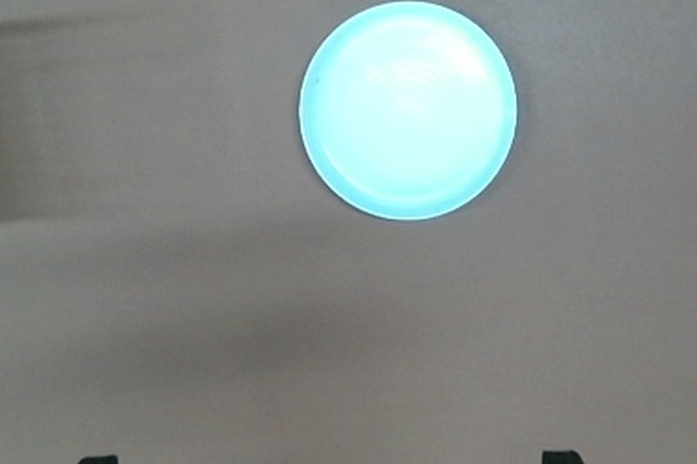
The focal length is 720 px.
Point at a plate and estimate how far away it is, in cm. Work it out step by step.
Pixel: (410, 111)
Edge pixels: (297, 111), (517, 111)
Size in the image = 517 - 297 = 220 px
Actual size ≈ 18.9 cm
Depth = focal length * actual size / size in the image = 720 * 18.9 / 220 = 61.9 cm
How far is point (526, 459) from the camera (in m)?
0.667
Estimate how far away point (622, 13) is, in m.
0.611
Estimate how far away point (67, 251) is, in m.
0.640
